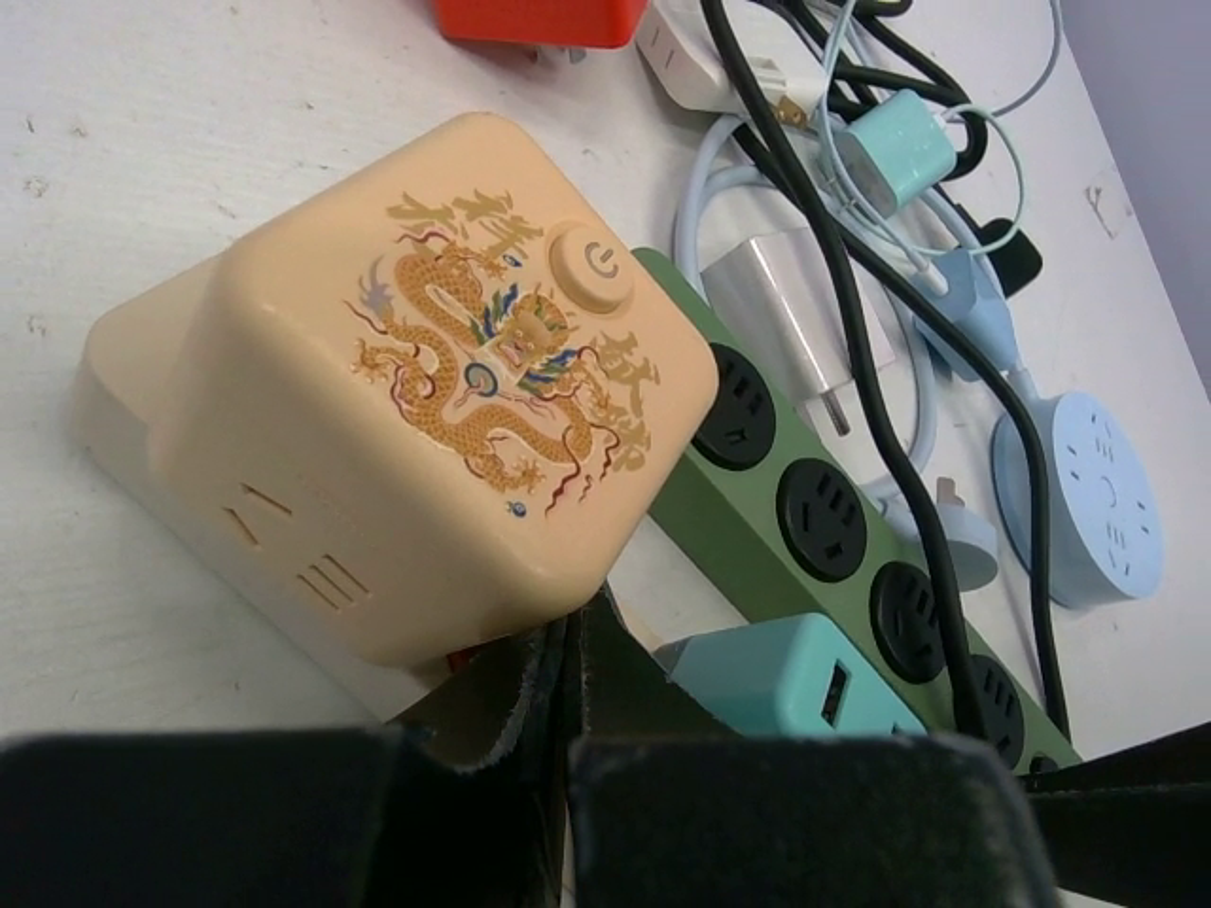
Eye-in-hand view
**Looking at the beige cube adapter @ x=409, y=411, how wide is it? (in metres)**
0.056 m

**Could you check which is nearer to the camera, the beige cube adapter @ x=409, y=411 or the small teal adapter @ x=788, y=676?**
the beige cube adapter

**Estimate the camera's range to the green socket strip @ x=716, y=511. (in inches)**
7.9 in

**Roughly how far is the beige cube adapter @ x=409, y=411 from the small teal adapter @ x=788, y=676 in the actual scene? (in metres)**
0.078 m

